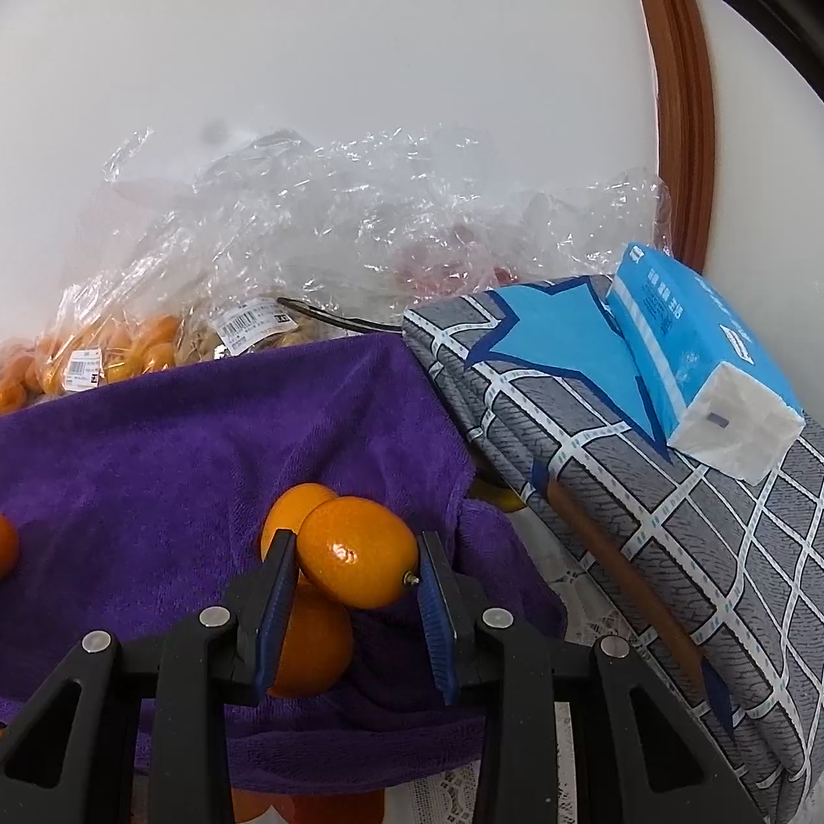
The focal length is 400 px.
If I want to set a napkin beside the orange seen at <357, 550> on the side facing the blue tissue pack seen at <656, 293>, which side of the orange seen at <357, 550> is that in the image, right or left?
right

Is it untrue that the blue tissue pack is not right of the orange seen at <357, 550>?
yes

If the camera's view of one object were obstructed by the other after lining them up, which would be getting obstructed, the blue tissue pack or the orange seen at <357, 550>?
the blue tissue pack

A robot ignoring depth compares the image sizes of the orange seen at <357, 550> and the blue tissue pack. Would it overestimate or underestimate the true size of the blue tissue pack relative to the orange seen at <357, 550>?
underestimate

